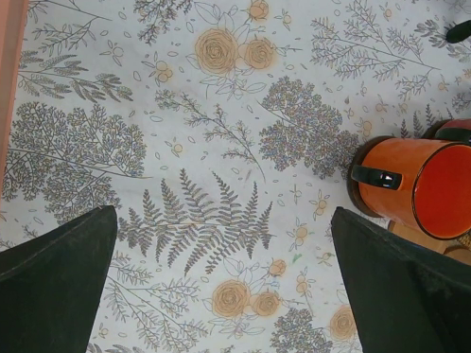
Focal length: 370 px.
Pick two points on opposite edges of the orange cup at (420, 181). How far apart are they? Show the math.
Actual size ≈ 8.0 cm
Opposite edges: (416, 228), (425, 139)
Apparent size = √((425 - 416)² + (228 - 139)²) = 89 px
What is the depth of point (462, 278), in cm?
7.8
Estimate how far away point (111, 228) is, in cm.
14.5
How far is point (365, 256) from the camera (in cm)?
11.5
